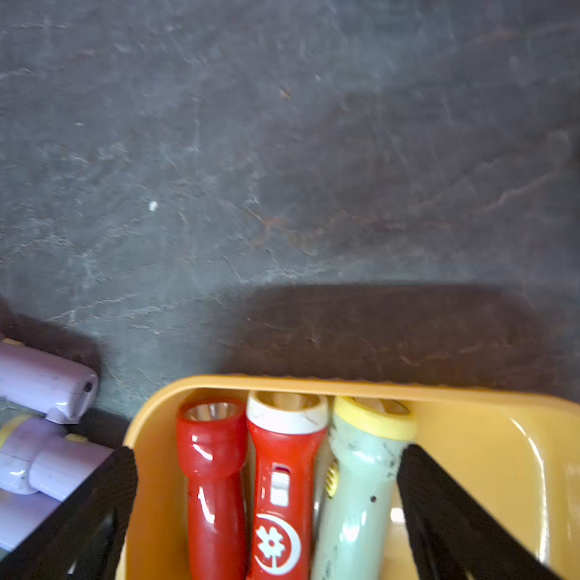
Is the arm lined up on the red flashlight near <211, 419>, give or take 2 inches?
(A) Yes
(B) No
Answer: B
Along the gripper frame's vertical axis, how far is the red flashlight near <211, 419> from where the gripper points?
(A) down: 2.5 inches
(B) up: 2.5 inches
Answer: A
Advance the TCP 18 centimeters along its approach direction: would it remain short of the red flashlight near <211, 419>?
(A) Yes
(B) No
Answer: B
